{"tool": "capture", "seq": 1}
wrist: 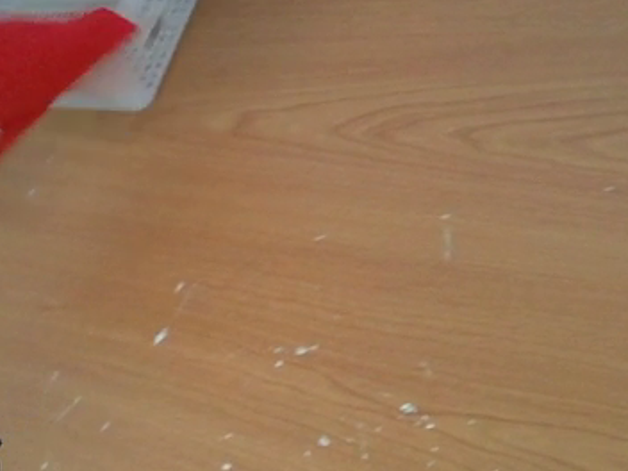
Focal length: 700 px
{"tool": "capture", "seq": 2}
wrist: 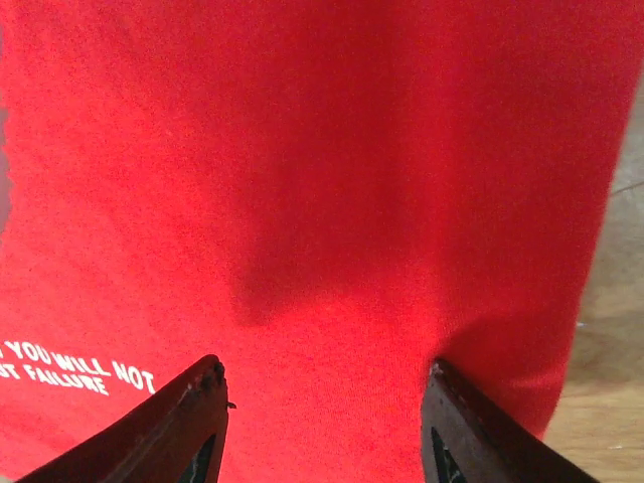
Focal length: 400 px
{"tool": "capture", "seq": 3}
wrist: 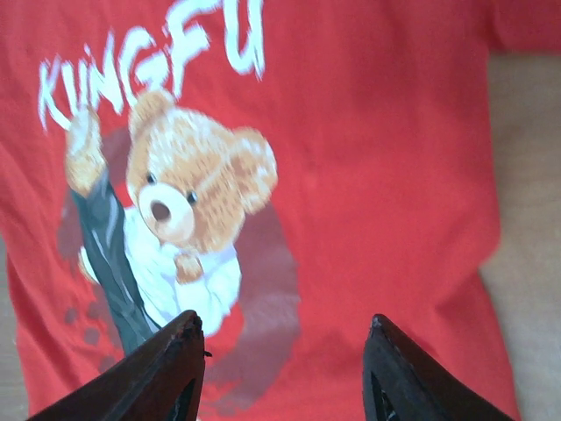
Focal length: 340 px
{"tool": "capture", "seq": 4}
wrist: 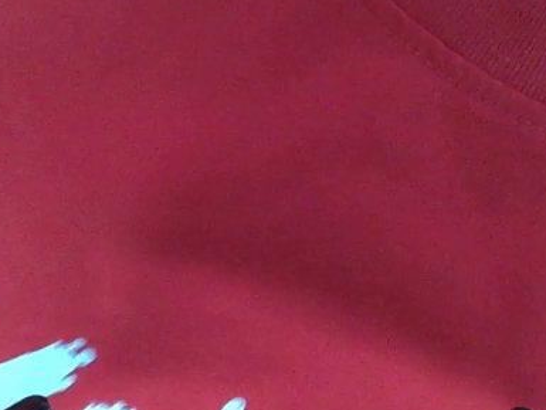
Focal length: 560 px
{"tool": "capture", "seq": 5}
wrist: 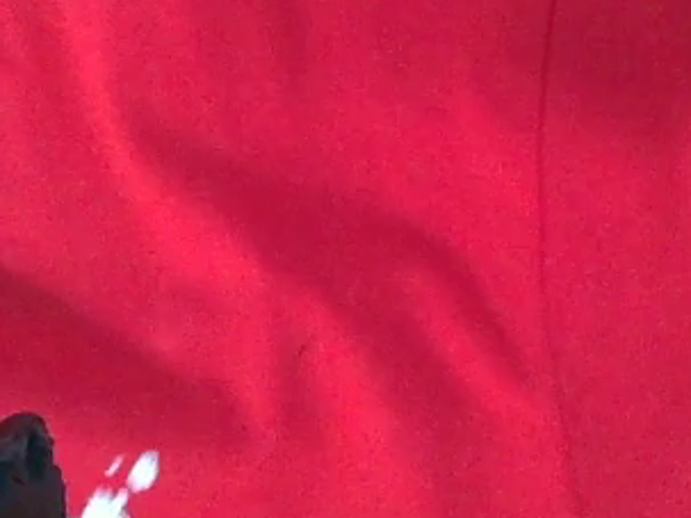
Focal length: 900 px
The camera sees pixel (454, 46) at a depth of 18 centimetres.
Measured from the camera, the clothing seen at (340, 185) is 19 centimetres away.
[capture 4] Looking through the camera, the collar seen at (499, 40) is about 10 centimetres away.
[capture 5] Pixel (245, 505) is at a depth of 19 centimetres.
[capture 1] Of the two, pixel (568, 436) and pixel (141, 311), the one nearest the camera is pixel (568, 436).
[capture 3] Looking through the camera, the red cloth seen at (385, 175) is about 17 centimetres away.
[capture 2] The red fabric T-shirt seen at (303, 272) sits 8 centimetres from the camera.
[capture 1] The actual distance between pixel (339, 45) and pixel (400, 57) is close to 6 centimetres.
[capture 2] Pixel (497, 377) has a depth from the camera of 8 centimetres.
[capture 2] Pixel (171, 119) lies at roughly 8 centimetres from the camera.
